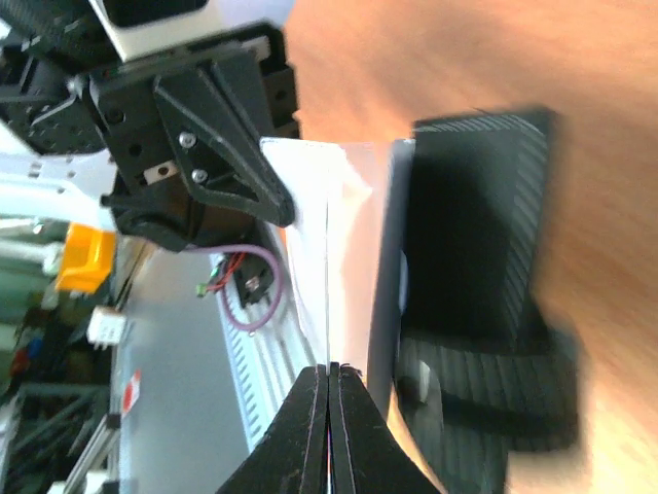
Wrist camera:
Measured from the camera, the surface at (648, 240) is 17.5cm away.
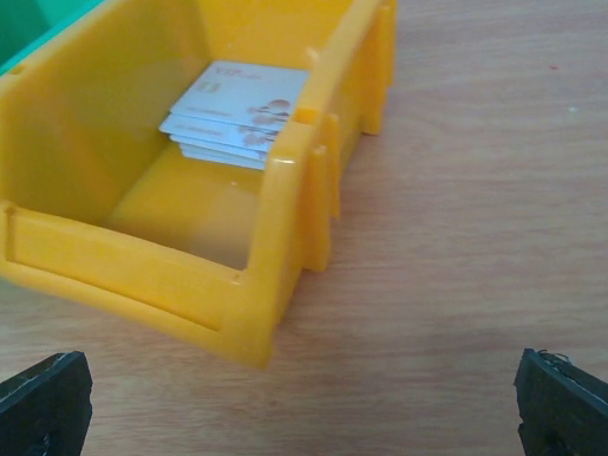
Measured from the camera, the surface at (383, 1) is 18.4cm away.
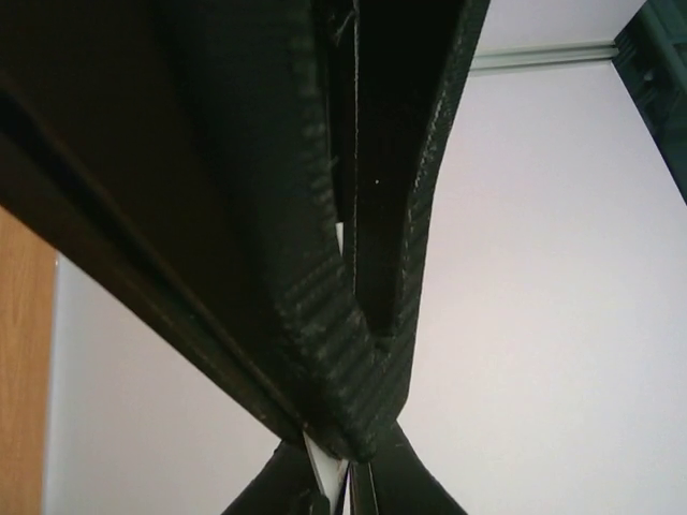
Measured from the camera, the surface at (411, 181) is 5.3cm away.
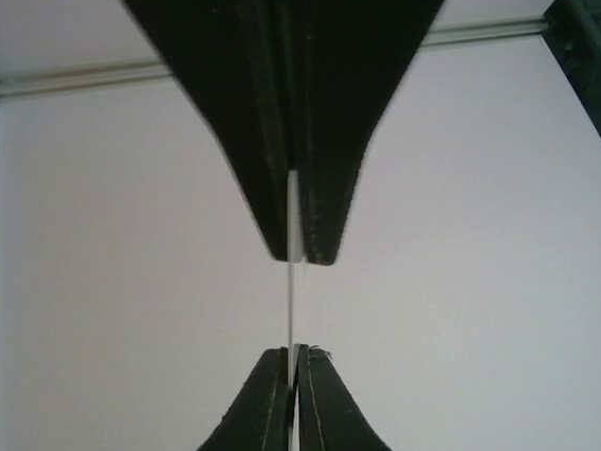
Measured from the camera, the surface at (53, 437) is 46.9cm away.
